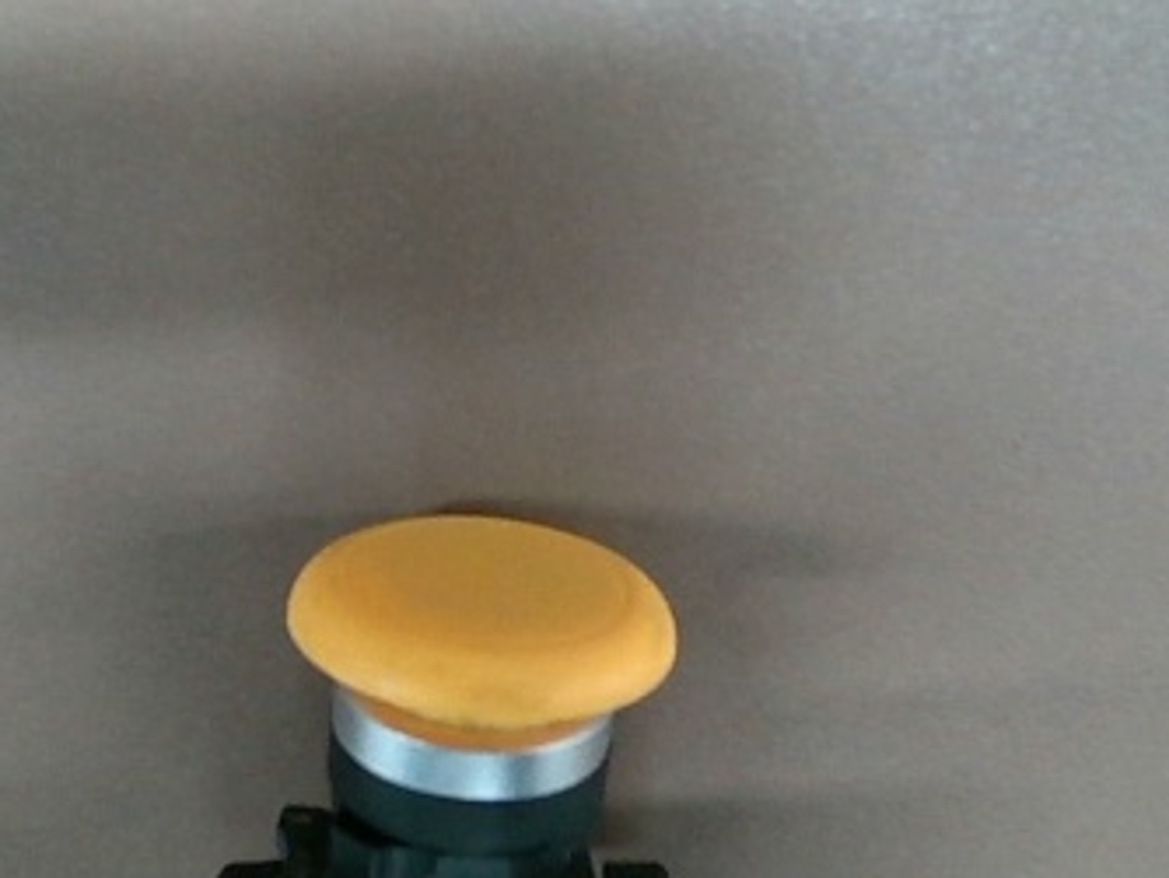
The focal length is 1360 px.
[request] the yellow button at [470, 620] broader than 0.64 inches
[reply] Yes
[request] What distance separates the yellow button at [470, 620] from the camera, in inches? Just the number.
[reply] 5.3
